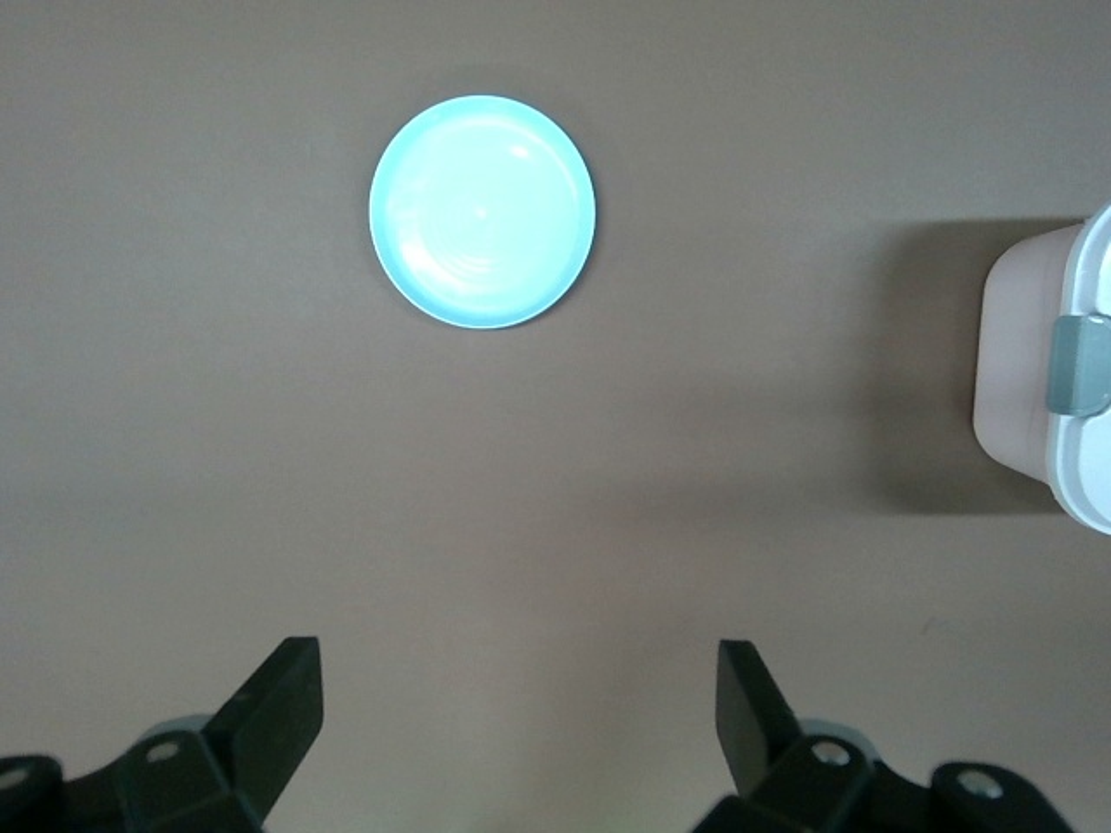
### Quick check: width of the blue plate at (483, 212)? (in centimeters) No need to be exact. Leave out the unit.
19

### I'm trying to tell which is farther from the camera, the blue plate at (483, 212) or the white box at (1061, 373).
blue plate

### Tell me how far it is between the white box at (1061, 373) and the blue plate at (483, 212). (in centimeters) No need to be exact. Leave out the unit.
44

